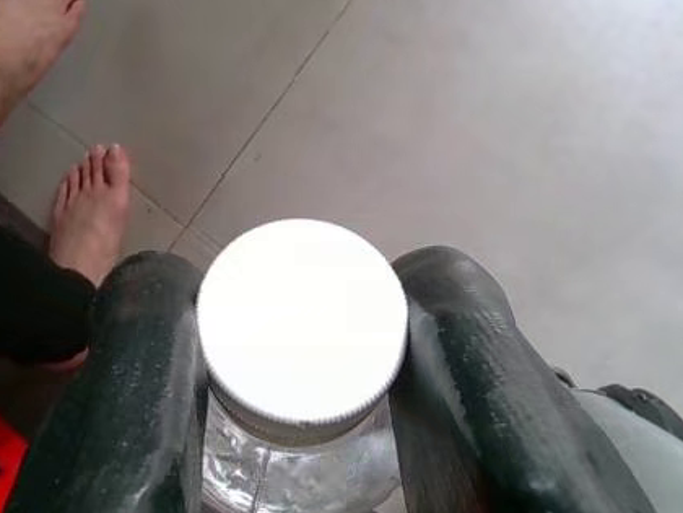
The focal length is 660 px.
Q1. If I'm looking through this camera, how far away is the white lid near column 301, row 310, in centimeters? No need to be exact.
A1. That's 8 cm.

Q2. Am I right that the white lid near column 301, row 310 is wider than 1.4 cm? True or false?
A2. true

